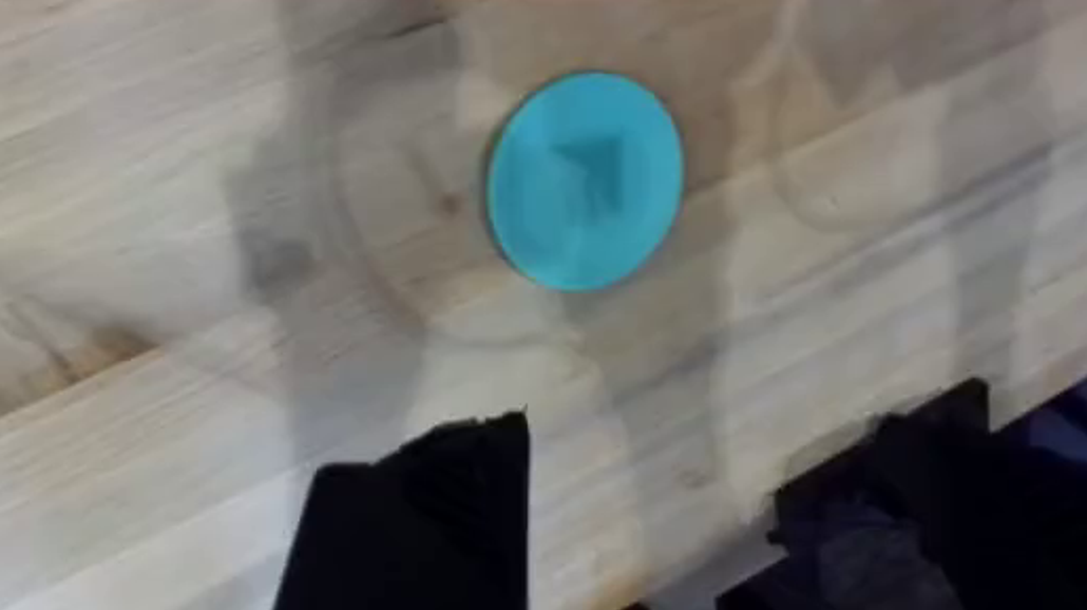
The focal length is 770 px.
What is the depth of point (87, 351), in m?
0.357
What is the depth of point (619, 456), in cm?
50.1
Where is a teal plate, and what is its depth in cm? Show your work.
Location: (585, 180)
Opposite edges: (583, 72), (583, 290)
Size in pixels = 290 - 72 = 218 px
Physical size: about 11.4 cm
Distance from the camera = focal length * physical size / size in pixels = 770 * 11.4 / 218 = 40.3 cm
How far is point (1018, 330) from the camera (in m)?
0.604
